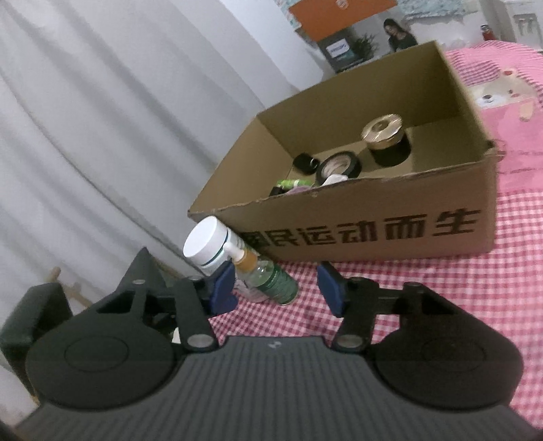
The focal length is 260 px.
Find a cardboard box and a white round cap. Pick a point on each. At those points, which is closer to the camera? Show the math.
Cardboard box: at (430, 206), depth ≈ 14.7 cm
White round cap: at (206, 239), depth ≈ 24.7 cm
Depths: 14.7 < 24.7
Answer: cardboard box
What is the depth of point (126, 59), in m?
0.980
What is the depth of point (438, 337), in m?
0.051
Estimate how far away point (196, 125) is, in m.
1.284
